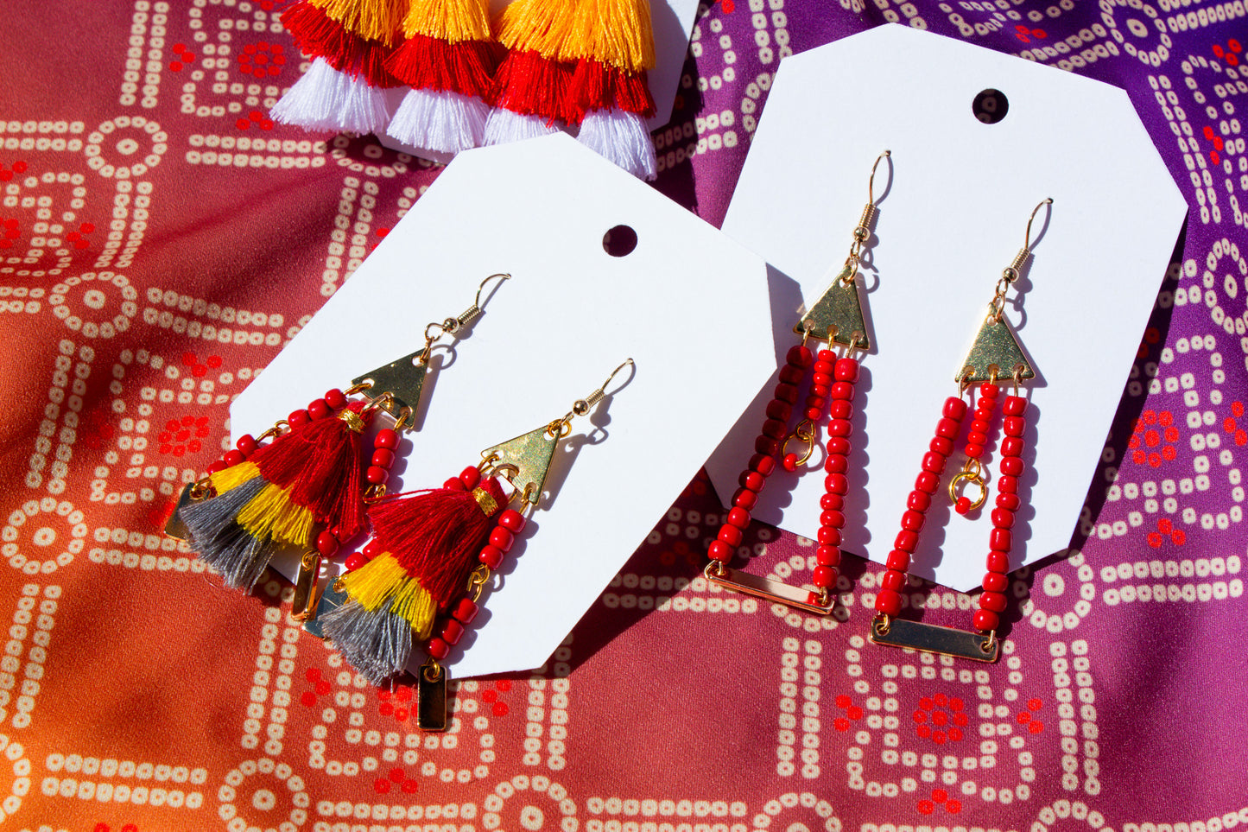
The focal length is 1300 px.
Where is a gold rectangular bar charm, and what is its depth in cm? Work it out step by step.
Pixel: (935, 640)
Edge pixels: (871, 629), (1000, 651)
Span in pixels = √((1000 - 871)² + (651 - 629)²) = 131 px
Physical span ≈ 2.1 cm
Distance from the camera = focal length × physical span / span in pixels = 1300 × 2.1 / 131 = 20.8 cm
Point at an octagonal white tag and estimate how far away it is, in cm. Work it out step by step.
Pixel: (953, 270)
Edge pixels: (947, 40), (962, 585)
Span in pixels = √((962 - 947)² + (585 - 40)²) = 545 px
Physical span ≈ 9.1 cm
Distance from the camera = focal length × physical span / span in pixels = 1300 × 9.1 / 545 = 21.7 cm
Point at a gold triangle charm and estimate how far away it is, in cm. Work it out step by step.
Pixel: (838, 314)
Edge pixels: (829, 342), (850, 266)
Span in pixels = √((850 - 829)² + (342 - 266)²) = 79 px
Physical span ≈ 1.3 cm
Distance from the camera = focal length × physical span / span in pixels = 1300 × 1.3 / 79 = 21.4 cm
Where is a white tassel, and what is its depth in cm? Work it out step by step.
Pixel: (333, 103)
Edge pixels: (282, 98), (389, 108)
Span in pixels = √((389 - 282)² + (108 - 98)²) = 107 px
Physical span ≈ 1.8 cm
Distance from the camera = focal length × physical span / span in pixels = 1300 × 1.8 / 107 = 21.9 cm
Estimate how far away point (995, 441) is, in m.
0.217
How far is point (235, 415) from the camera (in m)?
0.217
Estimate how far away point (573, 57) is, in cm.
21.9
